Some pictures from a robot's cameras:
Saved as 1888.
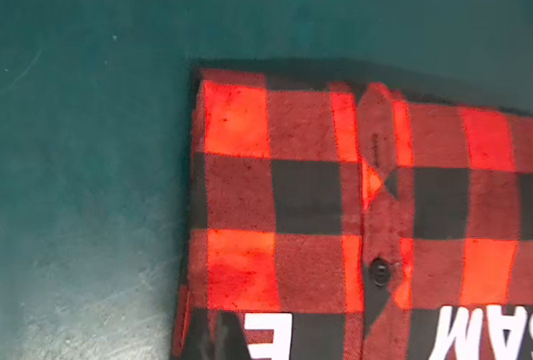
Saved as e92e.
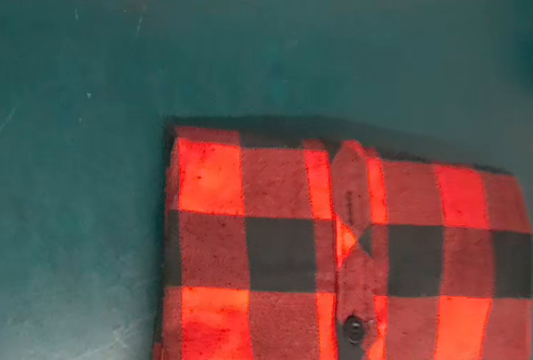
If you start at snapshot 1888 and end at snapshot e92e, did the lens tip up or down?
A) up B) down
A)
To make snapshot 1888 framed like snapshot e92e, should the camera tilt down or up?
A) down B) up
B)
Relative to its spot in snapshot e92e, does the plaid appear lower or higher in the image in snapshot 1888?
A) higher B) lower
A)
